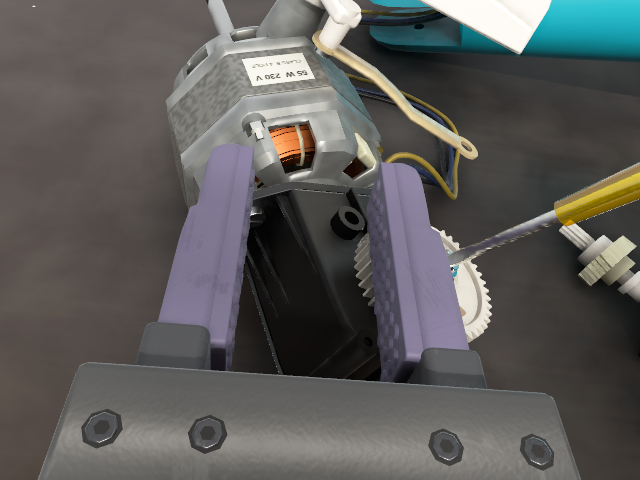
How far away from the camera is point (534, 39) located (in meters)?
0.27

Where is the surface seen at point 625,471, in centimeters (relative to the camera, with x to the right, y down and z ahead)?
(11.4, 8.6, 18.6)

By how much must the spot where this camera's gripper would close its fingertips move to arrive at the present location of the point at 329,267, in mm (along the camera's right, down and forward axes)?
(4, 24, 9)

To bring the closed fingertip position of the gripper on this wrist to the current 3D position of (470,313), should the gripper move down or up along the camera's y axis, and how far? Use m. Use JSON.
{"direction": "down", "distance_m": 0.035}

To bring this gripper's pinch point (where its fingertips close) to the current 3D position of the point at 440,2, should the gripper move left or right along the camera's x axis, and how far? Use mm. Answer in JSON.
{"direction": "right", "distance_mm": 40}

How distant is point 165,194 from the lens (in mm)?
230

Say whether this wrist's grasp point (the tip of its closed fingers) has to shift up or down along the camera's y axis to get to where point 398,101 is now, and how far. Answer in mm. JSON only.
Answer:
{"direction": "up", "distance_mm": 34}

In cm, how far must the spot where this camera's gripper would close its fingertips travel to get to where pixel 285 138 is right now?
4.1

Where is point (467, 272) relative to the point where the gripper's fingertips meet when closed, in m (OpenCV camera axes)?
(0.044, 0.025, 0.014)

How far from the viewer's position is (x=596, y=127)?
299 millimetres

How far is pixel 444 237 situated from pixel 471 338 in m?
0.03

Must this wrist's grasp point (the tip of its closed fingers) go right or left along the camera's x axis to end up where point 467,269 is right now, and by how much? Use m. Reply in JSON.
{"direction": "right", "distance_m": 0.044}

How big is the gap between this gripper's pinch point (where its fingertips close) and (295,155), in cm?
4.0

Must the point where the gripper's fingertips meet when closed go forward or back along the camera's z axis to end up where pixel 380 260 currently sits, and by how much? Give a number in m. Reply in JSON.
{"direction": "back", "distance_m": 0.018}

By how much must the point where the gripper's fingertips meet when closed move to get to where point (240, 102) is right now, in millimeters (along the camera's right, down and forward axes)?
(-24, -29, 33)

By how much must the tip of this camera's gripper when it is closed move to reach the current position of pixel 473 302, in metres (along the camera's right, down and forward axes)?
(0.043, 0.033, 0.006)

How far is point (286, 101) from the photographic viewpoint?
0.538ft

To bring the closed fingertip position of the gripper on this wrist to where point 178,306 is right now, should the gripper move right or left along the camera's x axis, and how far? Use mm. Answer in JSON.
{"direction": "left", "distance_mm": 23}

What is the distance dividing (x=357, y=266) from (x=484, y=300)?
3.7 centimetres
